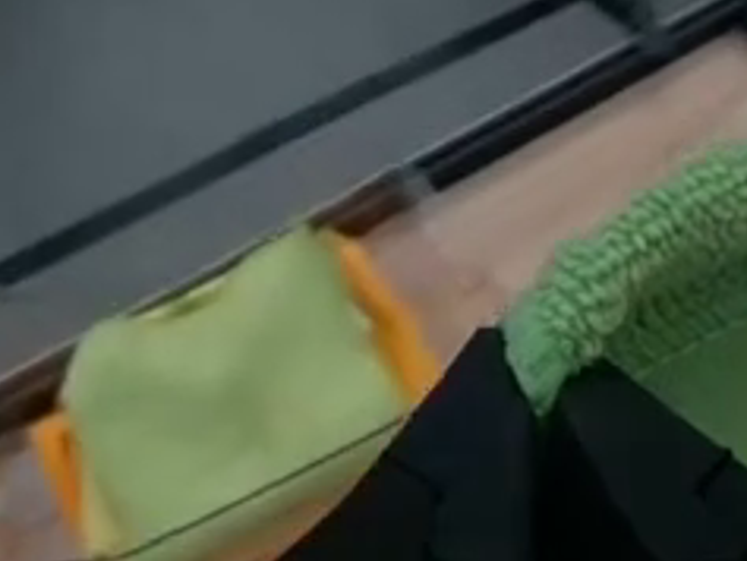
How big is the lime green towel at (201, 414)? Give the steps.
Real span ≈ 15.8 cm
Edge pixels: (82, 473), (371, 332)
Span in the image = √((371 − 82)² + (473 − 332)²) = 322 px
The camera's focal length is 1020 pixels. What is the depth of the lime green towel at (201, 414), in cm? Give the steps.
Distance from the camera = focal length × real span / span in the image = 1020 × 15.8 / 322 = 50.0 cm
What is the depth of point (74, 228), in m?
1.853
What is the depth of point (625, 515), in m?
0.067
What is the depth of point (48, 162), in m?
1.992
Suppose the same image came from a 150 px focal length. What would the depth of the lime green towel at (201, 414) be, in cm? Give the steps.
Distance from the camera = focal length × real span / span in the image = 150 × 15.8 / 322 = 7.4 cm
